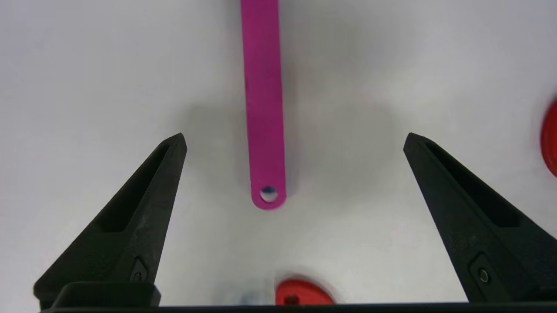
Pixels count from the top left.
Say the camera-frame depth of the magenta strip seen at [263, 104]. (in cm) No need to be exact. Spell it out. fifteen centimetres
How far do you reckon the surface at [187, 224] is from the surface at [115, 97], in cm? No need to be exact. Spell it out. nine centimetres
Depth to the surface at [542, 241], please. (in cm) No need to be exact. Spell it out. seven centimetres
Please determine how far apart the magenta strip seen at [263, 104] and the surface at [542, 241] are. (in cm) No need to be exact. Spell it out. twelve centimetres
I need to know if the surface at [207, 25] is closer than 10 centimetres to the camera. no
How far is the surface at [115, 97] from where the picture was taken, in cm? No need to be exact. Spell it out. seventeen centimetres
